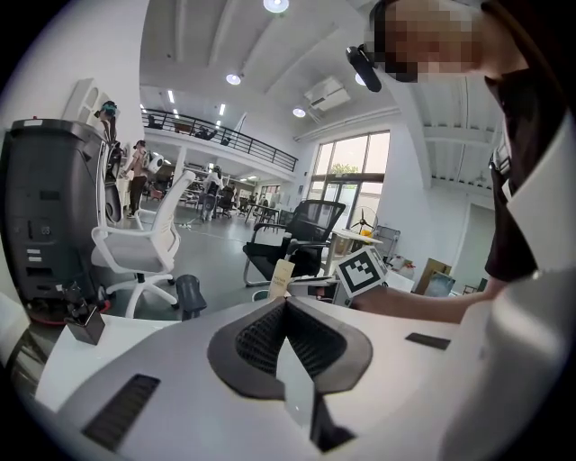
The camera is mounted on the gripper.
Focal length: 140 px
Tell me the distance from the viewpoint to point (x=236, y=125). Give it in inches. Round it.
187 in
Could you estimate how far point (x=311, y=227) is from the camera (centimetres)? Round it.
110 cm
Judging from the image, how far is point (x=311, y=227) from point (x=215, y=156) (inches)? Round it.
207 in
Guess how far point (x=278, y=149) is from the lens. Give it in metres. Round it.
5.64 m
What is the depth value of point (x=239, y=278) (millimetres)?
1341 mm
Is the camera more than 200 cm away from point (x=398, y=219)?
yep
